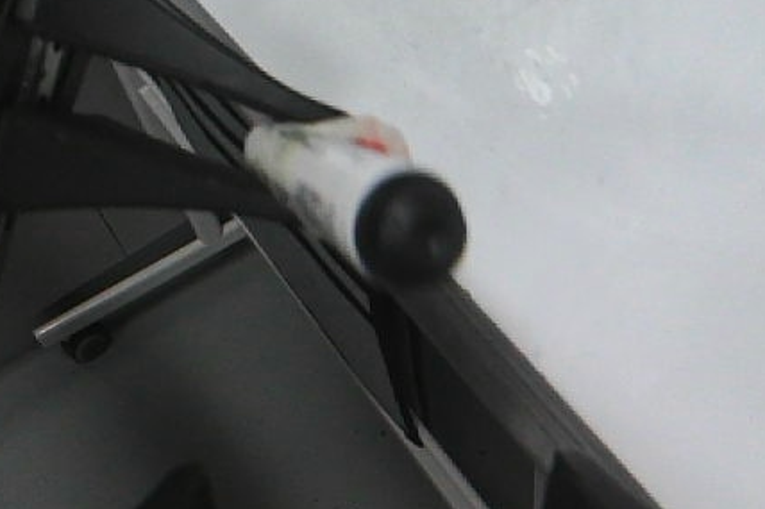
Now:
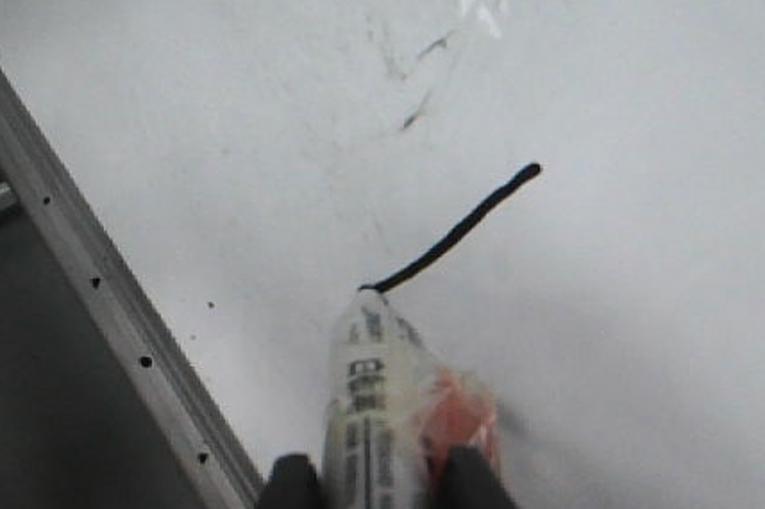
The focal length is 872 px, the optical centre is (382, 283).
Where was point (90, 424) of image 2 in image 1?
[227, 482]
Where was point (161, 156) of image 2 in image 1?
[362, 63]
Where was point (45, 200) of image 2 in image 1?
hidden
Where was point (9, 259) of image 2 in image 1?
[154, 335]
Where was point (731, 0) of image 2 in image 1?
out of view
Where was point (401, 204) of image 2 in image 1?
[552, 44]
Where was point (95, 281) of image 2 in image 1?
hidden
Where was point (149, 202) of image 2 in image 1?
[353, 100]
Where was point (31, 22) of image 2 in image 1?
out of view
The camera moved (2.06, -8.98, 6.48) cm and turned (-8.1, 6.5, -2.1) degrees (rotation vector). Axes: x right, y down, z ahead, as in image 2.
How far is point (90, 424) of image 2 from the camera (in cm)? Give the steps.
Match in image 1: (227, 482)
Lens distortion: small
Corrected for the turn = (227, 482) rotated by (8.1, -6.5, 2.1) degrees = (122, 351)
Disparity in y = 351 - 424 = -73 px
Pixels from centre = 351 - 283 = 68 px
Depth = (focal length · move down - pixels from centre · move ahead) / disparity = (872 · (-8.98) - 68 · 6.48) / (-73) = (-7830.56 - 440.64) / (-73) = -8271.2 / (-73) = 113.3 cm
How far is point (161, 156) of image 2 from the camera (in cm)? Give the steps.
Match in image 1: (362, 63)
Lens distortion: small
Corrected for the turn = (362, 63) rotated by (8.1, -6.5, 2.1) degrees = (270, -79)
Disparity in y = -79 - 156 = -235 px
Pixels from centre = -79 - 283 = -362 px
Depth = (focal length · move down - pixels from centre · move ahead) / disparity = (872 · (-8.98) - (-362) · 6.48) / (-235) = (-7830.56 - (-2345.76)) / (-235) = -5484.8 / (-235) = 23.3 cm
